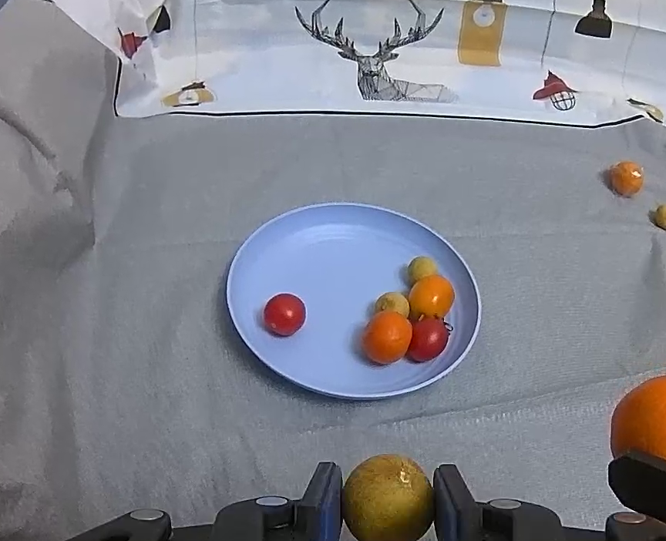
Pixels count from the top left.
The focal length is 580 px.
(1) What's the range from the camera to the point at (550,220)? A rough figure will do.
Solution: I'd say 54 centimetres.
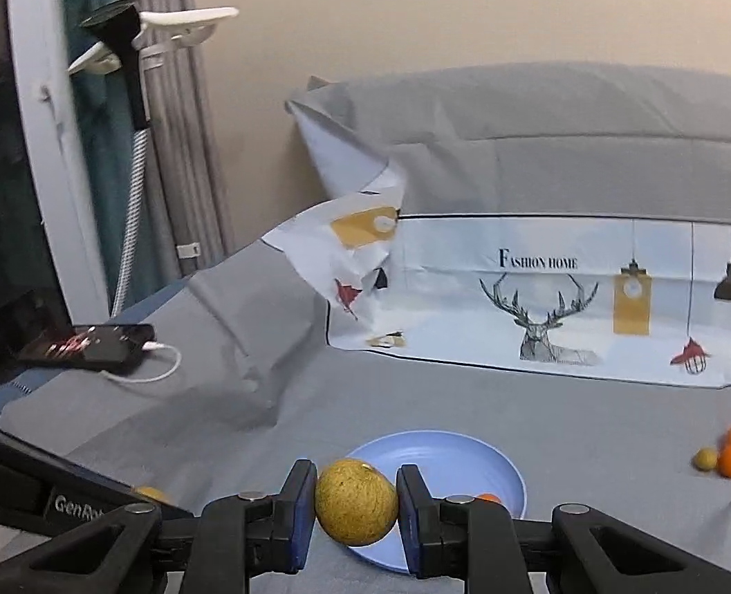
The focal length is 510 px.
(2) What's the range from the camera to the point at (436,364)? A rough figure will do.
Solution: I'd say 73 centimetres.
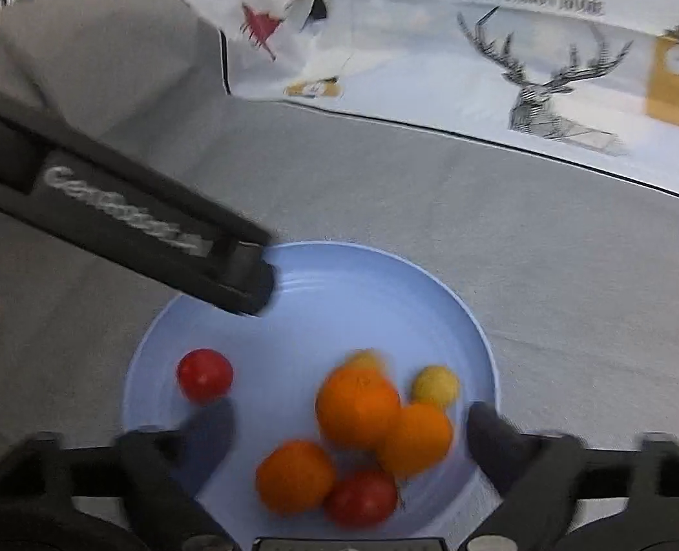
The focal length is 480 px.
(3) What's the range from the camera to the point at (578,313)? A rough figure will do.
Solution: I'd say 28 centimetres.
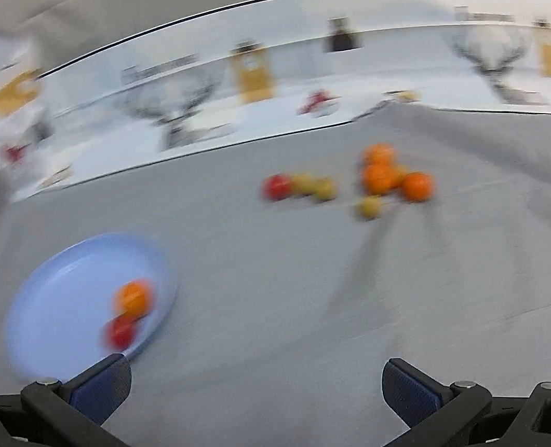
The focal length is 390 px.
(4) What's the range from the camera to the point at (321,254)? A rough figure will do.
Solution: I'd say 38 centimetres.
